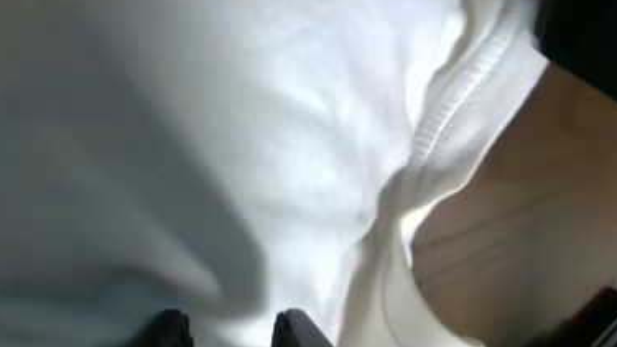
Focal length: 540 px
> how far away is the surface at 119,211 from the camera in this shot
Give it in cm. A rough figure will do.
12 centimetres.
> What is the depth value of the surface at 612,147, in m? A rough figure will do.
0.46 metres.
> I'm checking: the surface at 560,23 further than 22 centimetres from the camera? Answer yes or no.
No.
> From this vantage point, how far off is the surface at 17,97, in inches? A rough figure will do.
4 inches.
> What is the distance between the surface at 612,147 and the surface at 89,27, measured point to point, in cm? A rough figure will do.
46 centimetres.
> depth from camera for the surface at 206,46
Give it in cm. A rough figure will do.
13 centimetres.
